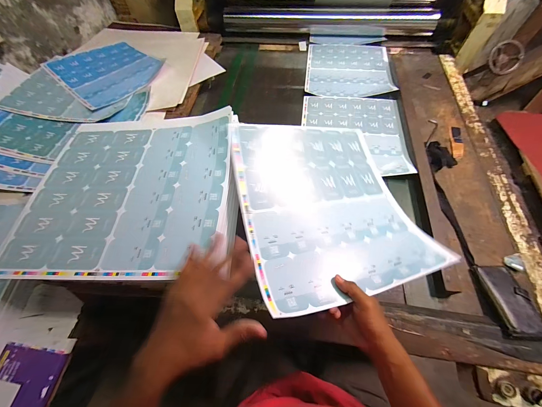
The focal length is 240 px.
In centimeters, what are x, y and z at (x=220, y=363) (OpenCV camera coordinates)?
(-13.2, 42.1, 61.8)

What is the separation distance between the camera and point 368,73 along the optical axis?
3.339 ft

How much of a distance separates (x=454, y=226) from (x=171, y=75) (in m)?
1.093

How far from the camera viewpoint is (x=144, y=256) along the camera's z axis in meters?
0.392

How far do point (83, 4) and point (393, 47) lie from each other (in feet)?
4.687

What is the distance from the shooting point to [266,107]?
96.5 centimetres

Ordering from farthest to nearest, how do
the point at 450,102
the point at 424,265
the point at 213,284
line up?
the point at 450,102
the point at 424,265
the point at 213,284

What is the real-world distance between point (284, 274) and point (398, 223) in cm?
28.8

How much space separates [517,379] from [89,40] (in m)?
1.841

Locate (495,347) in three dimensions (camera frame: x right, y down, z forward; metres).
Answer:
(0.476, 0.305, 0.498)

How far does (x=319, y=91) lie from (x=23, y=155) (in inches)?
40.70

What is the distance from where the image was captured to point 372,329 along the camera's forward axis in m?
0.364

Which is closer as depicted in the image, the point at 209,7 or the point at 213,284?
the point at 213,284

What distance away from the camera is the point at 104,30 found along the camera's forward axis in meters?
1.133

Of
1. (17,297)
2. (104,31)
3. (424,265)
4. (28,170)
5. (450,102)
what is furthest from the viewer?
(104,31)

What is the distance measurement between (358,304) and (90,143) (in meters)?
0.658

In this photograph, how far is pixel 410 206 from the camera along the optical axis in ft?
2.286

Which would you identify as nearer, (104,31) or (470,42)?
(470,42)

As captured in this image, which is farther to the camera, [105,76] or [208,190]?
[105,76]

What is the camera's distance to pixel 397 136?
83.0 cm

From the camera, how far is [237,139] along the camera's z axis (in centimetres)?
49.2

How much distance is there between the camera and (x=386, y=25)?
116.4 centimetres

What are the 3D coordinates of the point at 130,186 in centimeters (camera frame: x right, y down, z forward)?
(-28.3, -3.4, 47.3)
